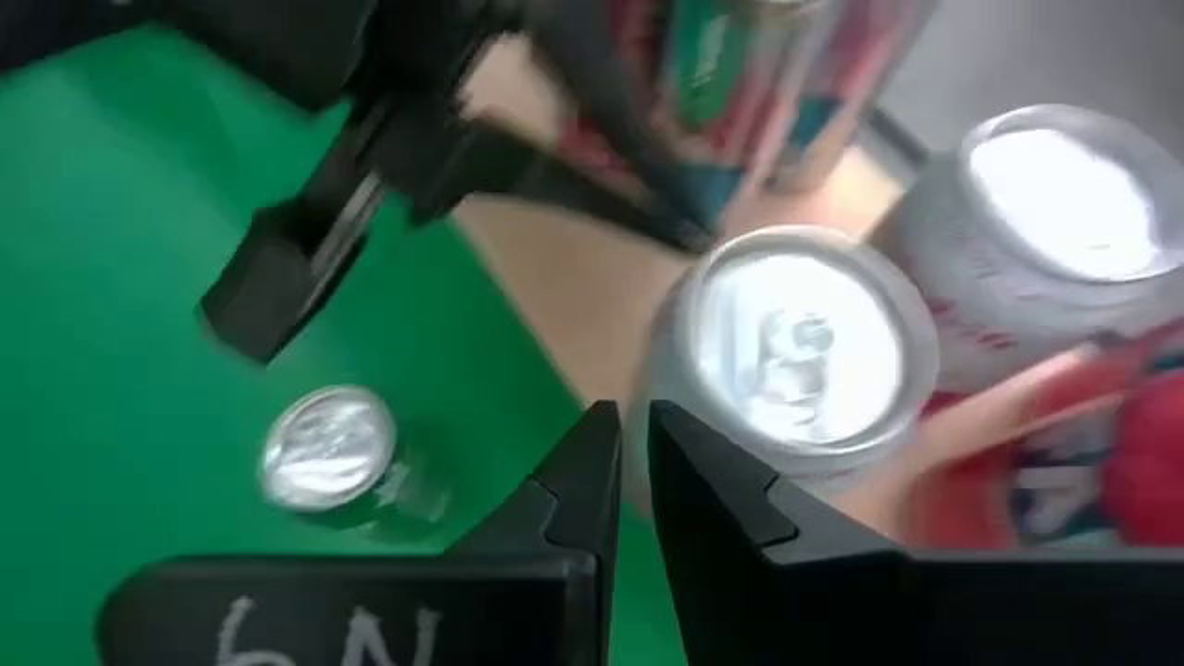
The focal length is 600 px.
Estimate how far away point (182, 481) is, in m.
0.37
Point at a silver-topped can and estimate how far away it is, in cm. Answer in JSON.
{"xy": [1029, 234], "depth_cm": 14.2}
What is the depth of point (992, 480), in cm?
18.2
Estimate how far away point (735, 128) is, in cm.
20.7
